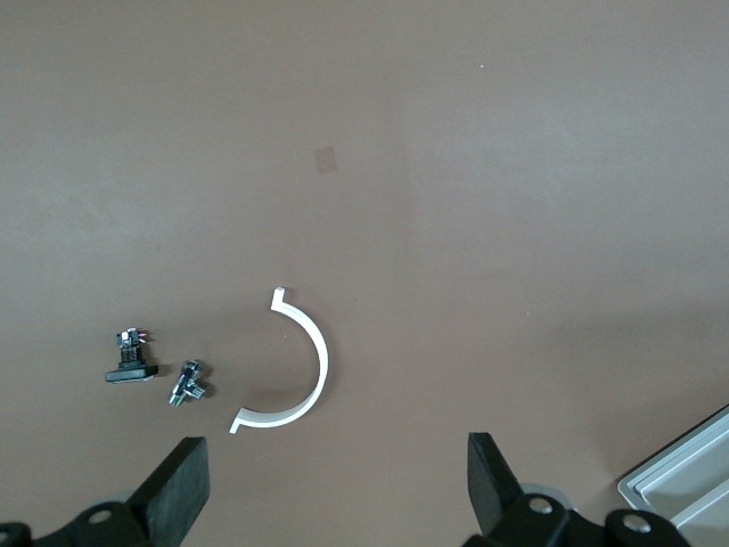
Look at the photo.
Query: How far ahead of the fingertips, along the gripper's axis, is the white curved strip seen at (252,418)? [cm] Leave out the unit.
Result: 37.8
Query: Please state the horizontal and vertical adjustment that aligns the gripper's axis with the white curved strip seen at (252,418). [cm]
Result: 13.6 left and 14.8 down
